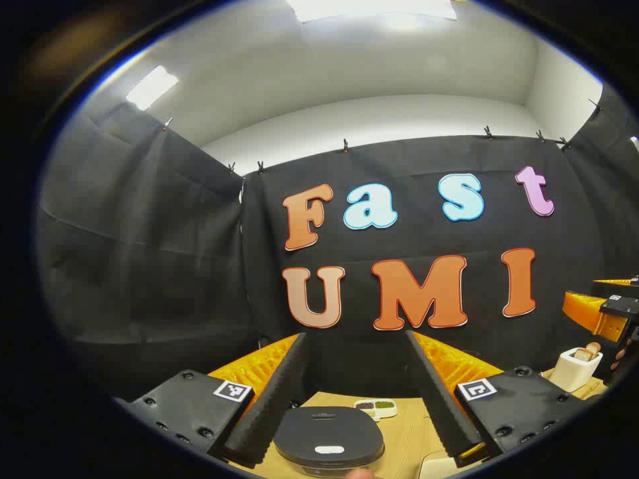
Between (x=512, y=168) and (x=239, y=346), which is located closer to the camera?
(x=512, y=168)

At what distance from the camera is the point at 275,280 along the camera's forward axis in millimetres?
1088

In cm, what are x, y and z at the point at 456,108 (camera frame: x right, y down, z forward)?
(107.5, -128.2, 117.3)

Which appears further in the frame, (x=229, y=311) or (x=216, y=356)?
(x=229, y=311)

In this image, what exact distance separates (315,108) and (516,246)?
219.6cm

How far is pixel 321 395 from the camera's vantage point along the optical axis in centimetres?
71.5

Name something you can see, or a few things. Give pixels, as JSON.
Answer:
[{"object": "wooden worktop", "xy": [405, 432]}, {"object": "small white dish", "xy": [375, 406]}]

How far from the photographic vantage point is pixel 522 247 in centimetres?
48.4

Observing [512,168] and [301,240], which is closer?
[512,168]

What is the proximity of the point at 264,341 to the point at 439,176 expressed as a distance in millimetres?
1275

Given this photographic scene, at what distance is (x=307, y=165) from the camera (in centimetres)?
116.1

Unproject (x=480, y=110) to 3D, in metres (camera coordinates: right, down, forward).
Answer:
(1.275, -1.275, 1.069)

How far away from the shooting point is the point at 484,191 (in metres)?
0.616

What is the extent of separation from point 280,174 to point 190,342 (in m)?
1.135

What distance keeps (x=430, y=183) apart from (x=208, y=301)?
111.5 centimetres

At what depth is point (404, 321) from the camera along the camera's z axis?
0.677 metres

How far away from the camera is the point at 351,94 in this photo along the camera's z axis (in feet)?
5.442

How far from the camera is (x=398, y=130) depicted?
4.491 feet
